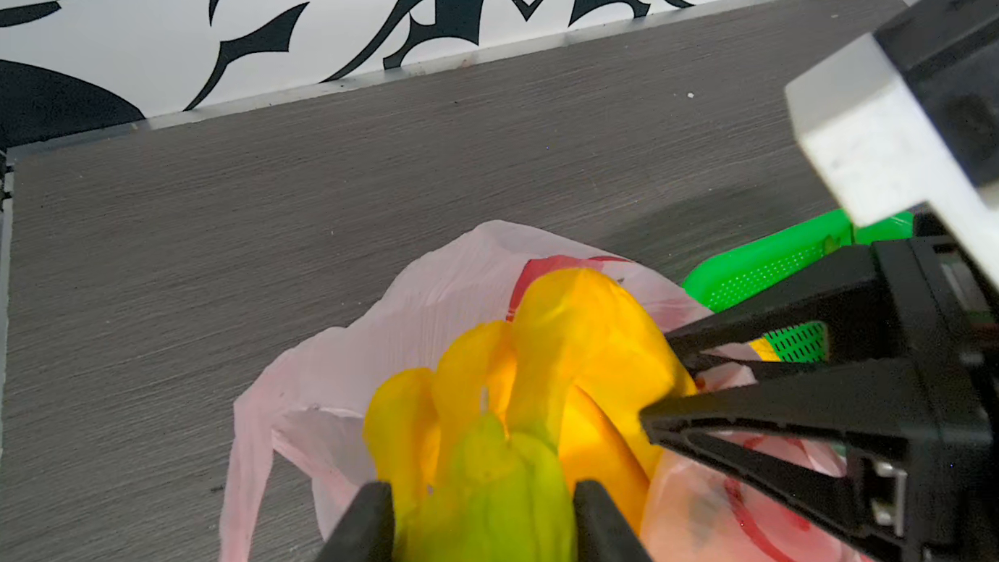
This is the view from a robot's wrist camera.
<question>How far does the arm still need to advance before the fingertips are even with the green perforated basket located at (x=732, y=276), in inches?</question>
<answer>About 10.5 in, forward only.</answer>
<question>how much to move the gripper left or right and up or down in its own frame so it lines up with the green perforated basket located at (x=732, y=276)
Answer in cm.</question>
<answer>Go 20.6 cm right and 11.3 cm down.</answer>
